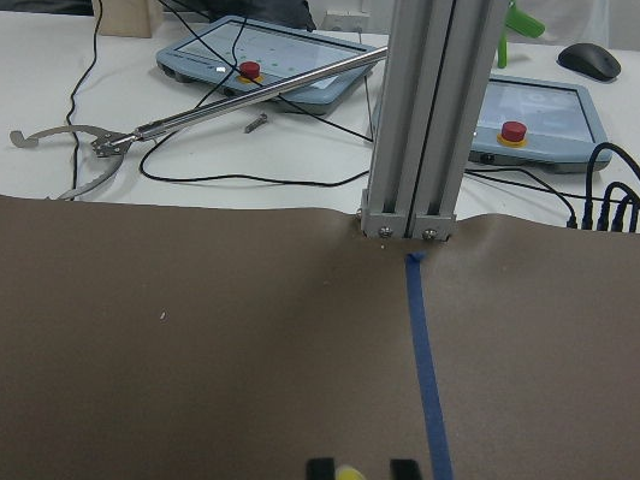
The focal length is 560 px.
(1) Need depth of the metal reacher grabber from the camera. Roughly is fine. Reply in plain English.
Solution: From the viewpoint of this photo, the metal reacher grabber is 652 millimeters away.
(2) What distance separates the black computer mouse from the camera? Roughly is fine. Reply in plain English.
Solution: The photo places the black computer mouse at a depth of 960 millimeters.
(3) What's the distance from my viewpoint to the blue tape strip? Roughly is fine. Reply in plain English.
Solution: In camera coordinates, the blue tape strip has a depth of 298 millimeters.
